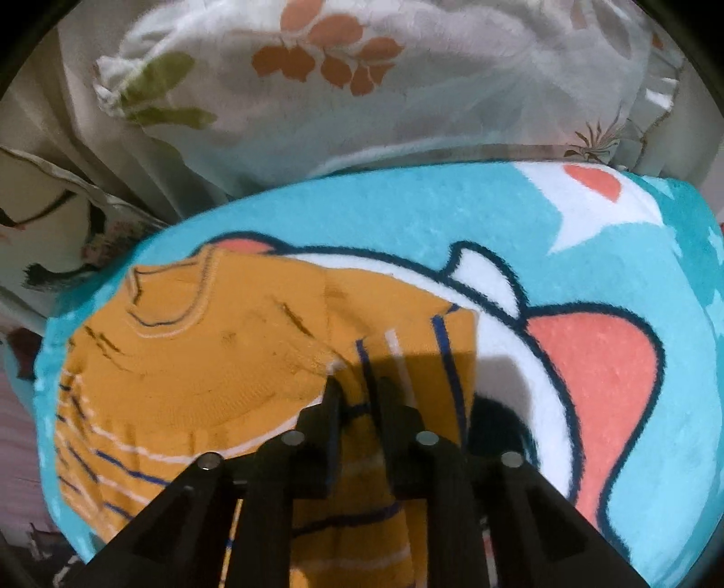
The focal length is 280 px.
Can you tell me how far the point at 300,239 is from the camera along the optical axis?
19.3 cm

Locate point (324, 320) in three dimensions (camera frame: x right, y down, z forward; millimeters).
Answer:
(-18, 5, 150)

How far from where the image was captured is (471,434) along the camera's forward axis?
124mm

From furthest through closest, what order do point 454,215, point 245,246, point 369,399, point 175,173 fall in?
point 175,173 → point 245,246 → point 454,215 → point 369,399

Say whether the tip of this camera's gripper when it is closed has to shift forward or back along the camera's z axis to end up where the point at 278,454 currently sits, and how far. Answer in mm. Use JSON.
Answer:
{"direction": "back", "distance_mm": 61}

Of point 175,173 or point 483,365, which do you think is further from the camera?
point 175,173

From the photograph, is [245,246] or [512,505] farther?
[245,246]

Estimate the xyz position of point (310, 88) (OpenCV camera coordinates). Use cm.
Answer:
(-2.9, -13.6, 12.9)

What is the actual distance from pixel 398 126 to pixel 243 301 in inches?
6.18

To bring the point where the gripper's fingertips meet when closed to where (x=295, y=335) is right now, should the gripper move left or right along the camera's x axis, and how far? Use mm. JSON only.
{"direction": "left", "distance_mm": 34}

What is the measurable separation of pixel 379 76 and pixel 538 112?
0.114 m

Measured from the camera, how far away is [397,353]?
0.406 ft

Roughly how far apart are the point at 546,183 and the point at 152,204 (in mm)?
433

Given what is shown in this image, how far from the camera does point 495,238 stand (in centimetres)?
15.9

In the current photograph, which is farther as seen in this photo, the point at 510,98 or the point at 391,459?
the point at 510,98

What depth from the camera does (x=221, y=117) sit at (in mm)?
143

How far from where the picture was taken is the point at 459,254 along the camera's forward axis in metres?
0.162

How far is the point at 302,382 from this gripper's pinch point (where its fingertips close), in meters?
0.029

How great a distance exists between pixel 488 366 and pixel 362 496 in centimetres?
9.1

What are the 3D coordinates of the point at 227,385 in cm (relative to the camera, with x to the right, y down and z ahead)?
(-7.4, 4.2, 14.3)

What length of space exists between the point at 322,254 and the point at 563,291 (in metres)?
0.158

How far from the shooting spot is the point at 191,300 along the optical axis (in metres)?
0.187

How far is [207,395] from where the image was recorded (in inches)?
5.61

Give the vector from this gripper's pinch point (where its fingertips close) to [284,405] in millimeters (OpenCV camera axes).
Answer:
(-39, 12, 4)

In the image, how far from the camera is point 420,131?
16.1 centimetres

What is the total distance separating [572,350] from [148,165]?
1.351 ft

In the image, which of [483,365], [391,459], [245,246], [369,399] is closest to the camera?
[391,459]
